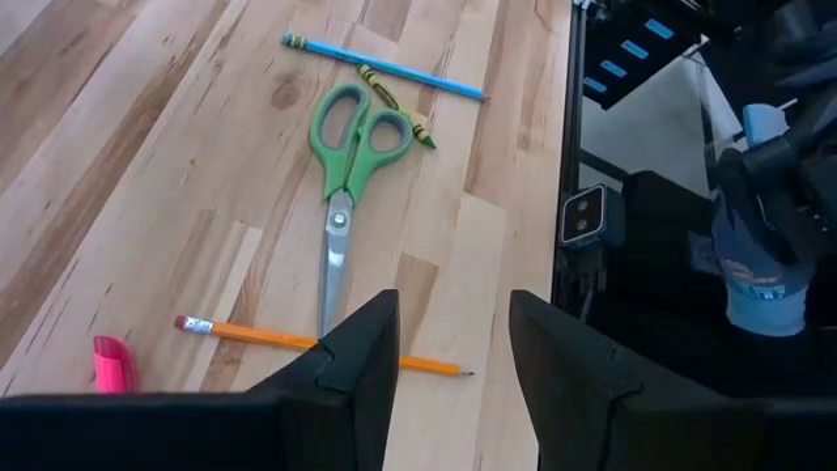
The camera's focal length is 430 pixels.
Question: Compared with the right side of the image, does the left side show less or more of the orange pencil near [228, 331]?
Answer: More.

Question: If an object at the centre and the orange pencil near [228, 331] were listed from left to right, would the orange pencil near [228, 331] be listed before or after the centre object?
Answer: Before.

